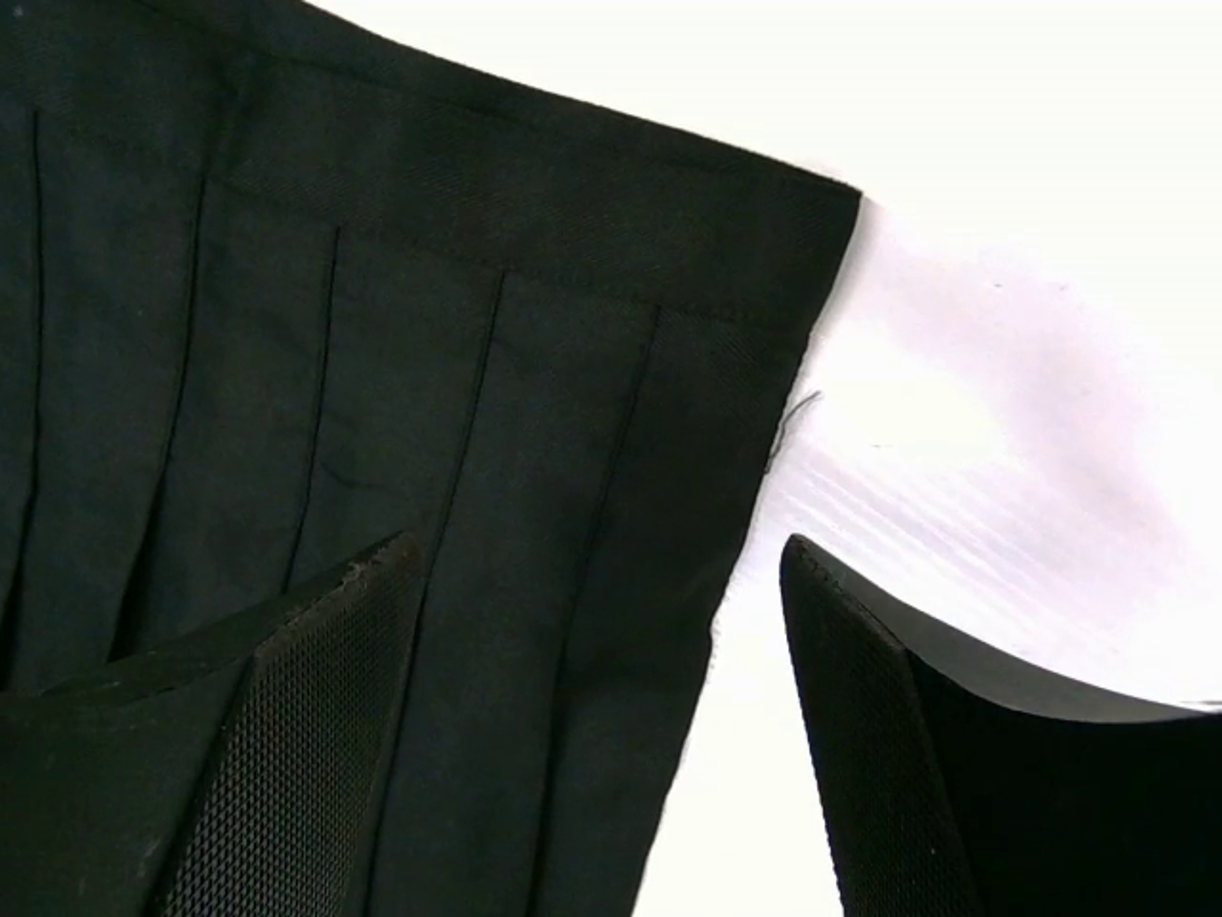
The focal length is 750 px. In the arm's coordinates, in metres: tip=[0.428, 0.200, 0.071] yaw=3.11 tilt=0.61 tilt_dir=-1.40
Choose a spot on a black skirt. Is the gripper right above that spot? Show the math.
Black skirt: at (346, 287)
Spot straight below the gripper: (633, 475)
Error right in the image ~ -0.074 m
Error up in the image ~ 0.048 m
Image right, in the arm's axes = (cos(yaw), sin(yaw)) = (cos(3.11), sin(3.11)) = (-1.000, 0.032)
Image up, in the arm's axes = (-sin(yaw), cos(yaw)) = (-0.032, -1.000)
Move = error right * image right + error up * image up = -0.074 * (-1.000, 0.032) + 0.048 * (-0.032, -1.000) = (0.072, -0.050) m
Target = tip + move = (0.428, 0.200) + (0.072, -0.050) = (0.500, 0.150) m
Distance to move = sqrt(0.072**2 + (-0.050)**2) = 0.088 m
Lined up (within 0.02 m)? 0.088 >= 0.02, so no
